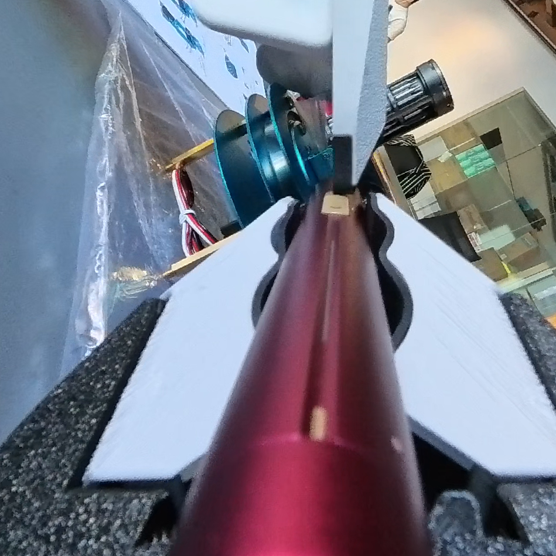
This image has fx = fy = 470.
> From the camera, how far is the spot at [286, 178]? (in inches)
7 in
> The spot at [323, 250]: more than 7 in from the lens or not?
nope
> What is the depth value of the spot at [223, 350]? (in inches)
3 in
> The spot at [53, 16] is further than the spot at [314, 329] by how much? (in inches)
6 in
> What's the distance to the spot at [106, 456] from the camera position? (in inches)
3 in
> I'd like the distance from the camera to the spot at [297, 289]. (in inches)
3 in
